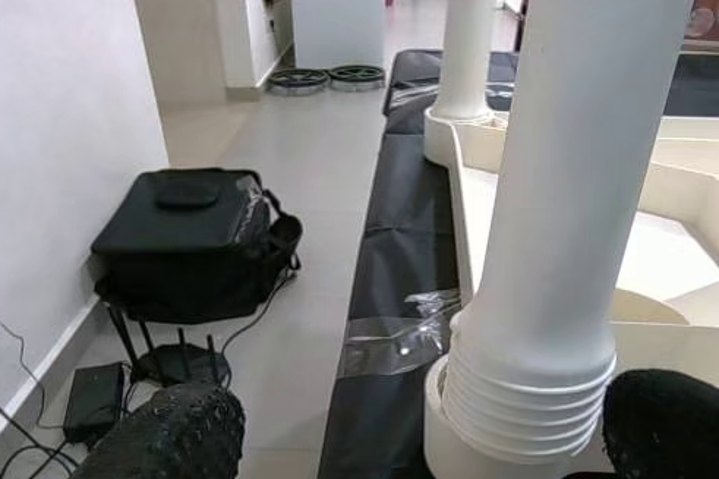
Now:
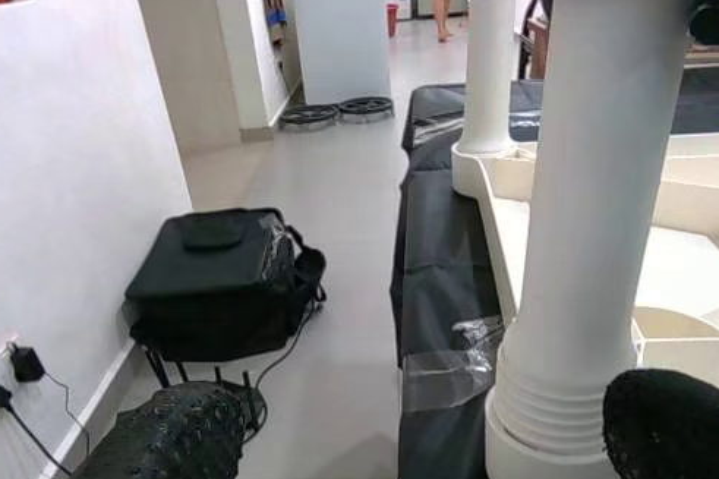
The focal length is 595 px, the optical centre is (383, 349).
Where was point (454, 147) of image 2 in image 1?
[428, 111]
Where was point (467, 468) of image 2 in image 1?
[402, 446]
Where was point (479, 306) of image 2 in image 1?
[437, 277]
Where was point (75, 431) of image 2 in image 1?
[29, 385]
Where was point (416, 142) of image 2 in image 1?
[393, 105]
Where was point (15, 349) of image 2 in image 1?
out of view
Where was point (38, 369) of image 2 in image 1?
out of view
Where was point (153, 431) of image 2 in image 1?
on the gripper
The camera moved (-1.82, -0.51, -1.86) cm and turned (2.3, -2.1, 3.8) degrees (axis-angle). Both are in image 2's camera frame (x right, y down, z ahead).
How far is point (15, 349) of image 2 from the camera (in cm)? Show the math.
In image 1: out of view, so can't triangulate
Depth by eye ~ 96.8 cm
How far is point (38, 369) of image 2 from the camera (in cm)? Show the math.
In image 1: out of view, so can't triangulate
Depth by eye ~ 100.0 cm
